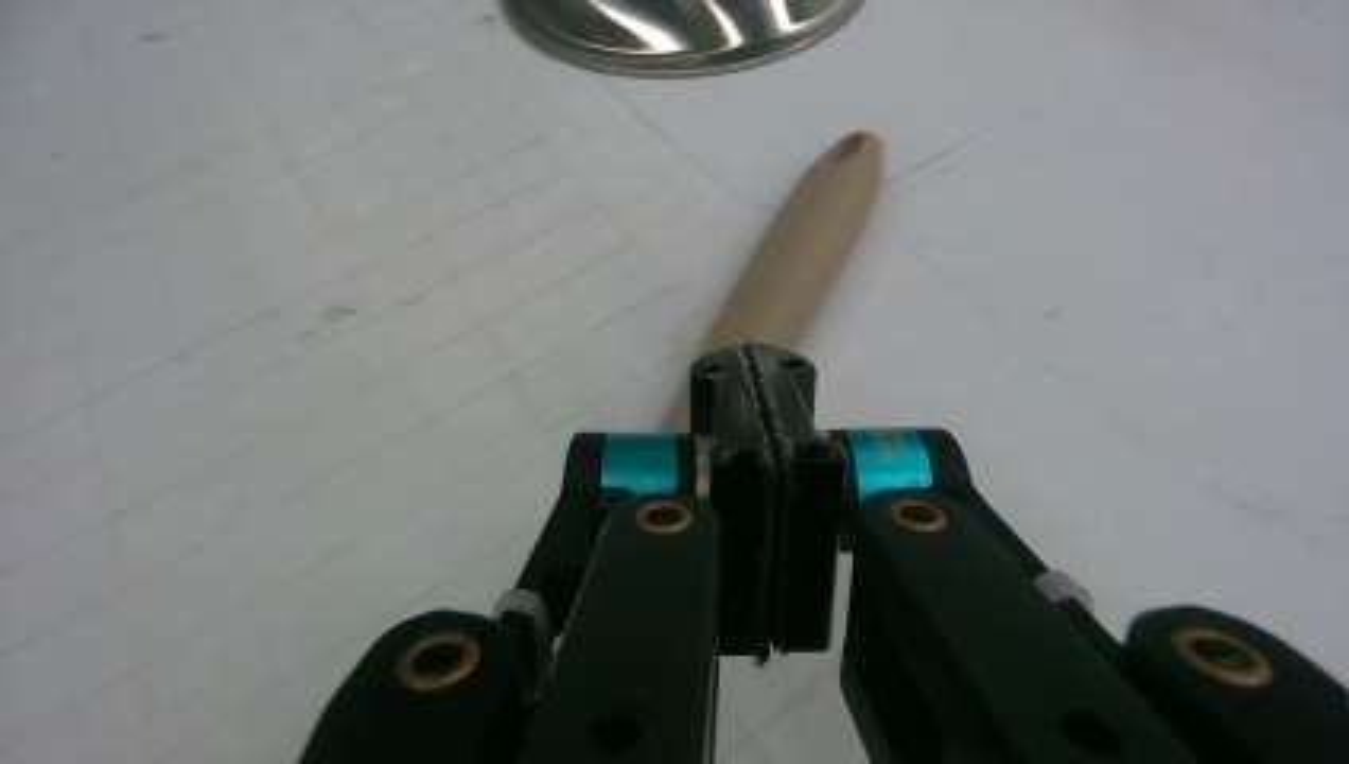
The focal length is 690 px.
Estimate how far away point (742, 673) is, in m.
0.13
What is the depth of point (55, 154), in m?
0.24
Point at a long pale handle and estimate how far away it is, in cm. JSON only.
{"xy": [812, 233], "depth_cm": 17.8}
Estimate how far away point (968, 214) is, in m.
0.19
